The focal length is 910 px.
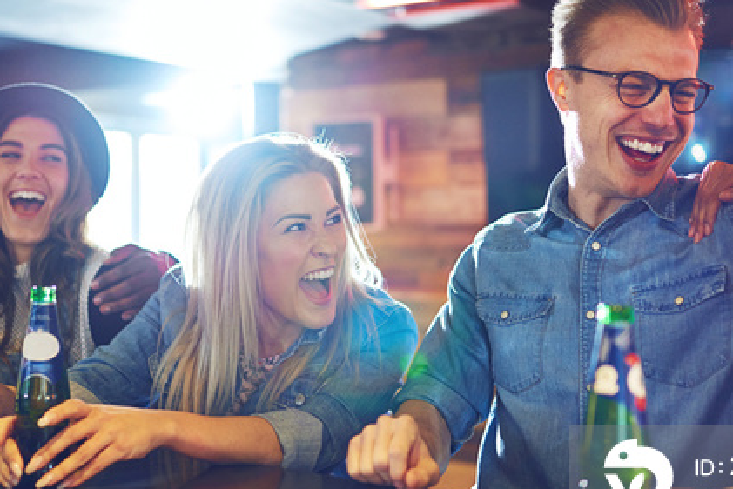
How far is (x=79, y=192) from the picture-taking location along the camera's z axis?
7.07 ft

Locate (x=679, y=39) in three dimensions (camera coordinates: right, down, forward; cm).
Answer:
(53, -35, 158)

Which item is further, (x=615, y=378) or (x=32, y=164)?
(x=32, y=164)

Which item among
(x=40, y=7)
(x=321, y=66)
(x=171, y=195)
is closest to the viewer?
(x=40, y=7)

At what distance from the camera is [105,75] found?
296 inches

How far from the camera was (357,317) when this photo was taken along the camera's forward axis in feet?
5.63

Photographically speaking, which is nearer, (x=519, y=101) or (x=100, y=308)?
(x=100, y=308)

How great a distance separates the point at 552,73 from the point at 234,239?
666 mm

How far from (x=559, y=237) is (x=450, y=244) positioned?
5.58 m

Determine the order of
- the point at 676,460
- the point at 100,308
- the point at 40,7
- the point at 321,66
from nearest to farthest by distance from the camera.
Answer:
the point at 676,460
the point at 100,308
the point at 40,7
the point at 321,66

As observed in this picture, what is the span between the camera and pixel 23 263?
2122 millimetres

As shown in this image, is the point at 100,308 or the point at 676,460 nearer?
the point at 676,460

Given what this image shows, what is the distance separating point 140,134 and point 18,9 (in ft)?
10.5

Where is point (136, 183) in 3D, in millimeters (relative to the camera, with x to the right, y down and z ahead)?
(-2349, -623, 9172)

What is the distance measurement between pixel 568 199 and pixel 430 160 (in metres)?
5.66

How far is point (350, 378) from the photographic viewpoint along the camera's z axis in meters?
1.62

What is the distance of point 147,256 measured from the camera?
2137 mm

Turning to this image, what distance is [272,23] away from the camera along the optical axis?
628cm

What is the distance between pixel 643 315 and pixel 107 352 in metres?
1.01

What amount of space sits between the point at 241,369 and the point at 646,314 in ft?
2.42

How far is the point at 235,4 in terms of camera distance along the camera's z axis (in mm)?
5647

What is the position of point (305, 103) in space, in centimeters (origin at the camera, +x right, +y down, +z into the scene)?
(-53, -123, 791)

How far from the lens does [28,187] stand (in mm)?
2091
